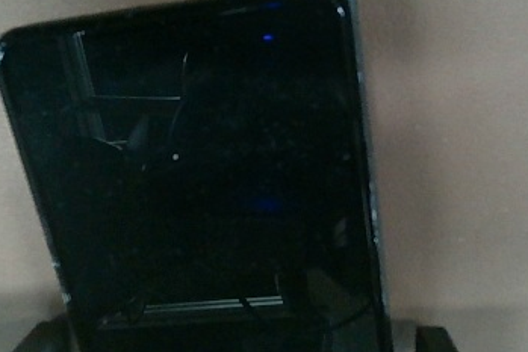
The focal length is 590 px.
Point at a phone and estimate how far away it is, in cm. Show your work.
Position in the image: (189, 135)
Endpoints: (54, 265), (378, 231)
Size in pixels = √((378 − 54)² + (265 − 231)²) = 326 px
Actual size ≈ 7.0 cm
Depth = focal length × actual size ÷ size in pixels = 590 × 7.0 ÷ 326 = 12.7 cm
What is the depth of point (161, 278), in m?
0.127
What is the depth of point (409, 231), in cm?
13.7
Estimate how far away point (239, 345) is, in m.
0.132
